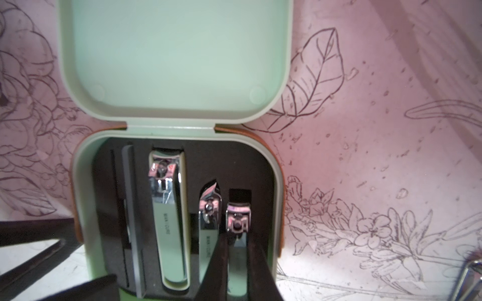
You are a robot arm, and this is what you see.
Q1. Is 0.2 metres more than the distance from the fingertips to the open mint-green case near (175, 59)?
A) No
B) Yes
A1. B)

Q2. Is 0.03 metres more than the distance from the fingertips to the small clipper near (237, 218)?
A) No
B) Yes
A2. B)

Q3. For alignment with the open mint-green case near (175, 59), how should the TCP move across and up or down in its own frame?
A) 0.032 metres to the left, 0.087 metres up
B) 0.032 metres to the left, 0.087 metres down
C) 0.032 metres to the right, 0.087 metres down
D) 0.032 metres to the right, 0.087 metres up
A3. A)

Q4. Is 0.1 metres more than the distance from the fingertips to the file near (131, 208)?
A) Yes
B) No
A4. A)

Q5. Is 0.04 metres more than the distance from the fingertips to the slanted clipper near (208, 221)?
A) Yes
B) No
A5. A)

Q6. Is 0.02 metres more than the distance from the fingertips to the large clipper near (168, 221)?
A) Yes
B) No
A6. B)

